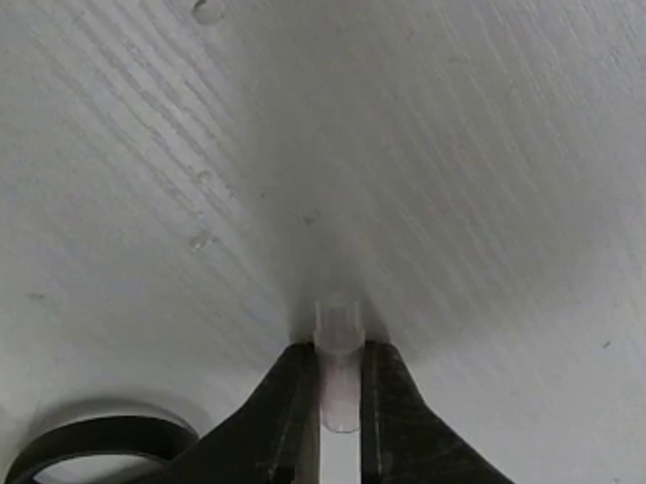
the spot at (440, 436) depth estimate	94 millimetres
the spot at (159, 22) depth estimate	106 millimetres
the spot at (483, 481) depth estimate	79 millimetres
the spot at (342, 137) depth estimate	117 millimetres
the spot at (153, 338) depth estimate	146 millimetres
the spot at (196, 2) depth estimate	104 millimetres
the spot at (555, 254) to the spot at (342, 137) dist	43 millimetres
